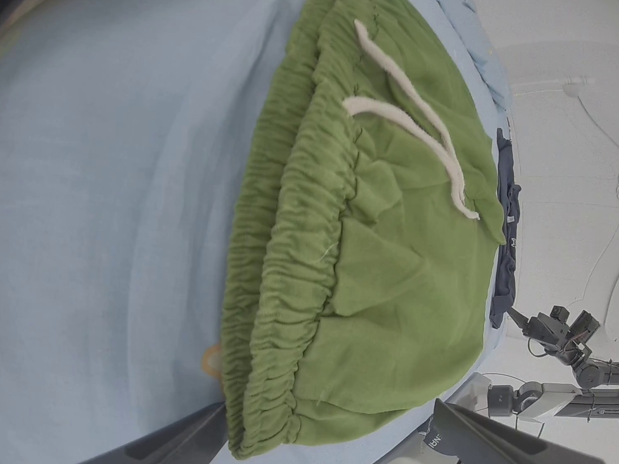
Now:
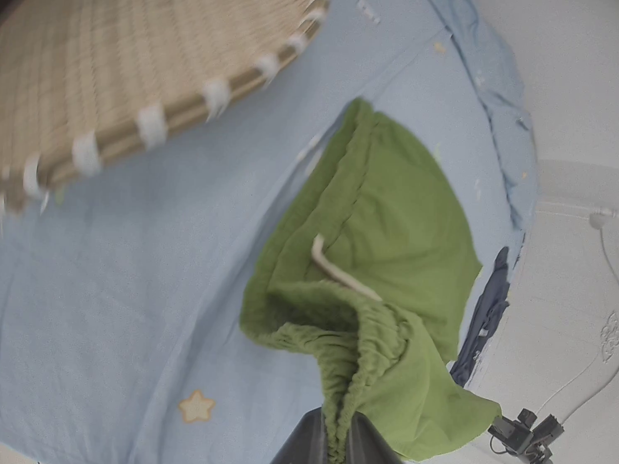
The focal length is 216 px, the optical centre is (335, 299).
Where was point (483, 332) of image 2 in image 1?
[510, 218]
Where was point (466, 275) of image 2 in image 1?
[486, 140]
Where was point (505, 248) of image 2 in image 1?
[499, 129]
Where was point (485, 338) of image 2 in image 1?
[514, 224]
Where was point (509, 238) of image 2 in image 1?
[498, 119]
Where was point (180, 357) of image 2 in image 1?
[173, 235]
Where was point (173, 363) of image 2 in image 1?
[162, 253]
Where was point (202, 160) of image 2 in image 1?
out of view
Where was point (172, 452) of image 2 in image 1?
out of view
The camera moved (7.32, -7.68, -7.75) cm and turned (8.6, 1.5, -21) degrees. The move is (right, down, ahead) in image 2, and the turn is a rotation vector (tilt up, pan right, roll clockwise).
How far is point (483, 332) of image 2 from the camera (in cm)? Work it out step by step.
In image 1: (510, 218)
Lens distortion: too large to triangulate
Depth ≈ 68.9 cm
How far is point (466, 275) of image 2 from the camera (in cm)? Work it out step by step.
In image 1: (486, 140)
Lens distortion: too large to triangulate
Depth ≈ 42.4 cm
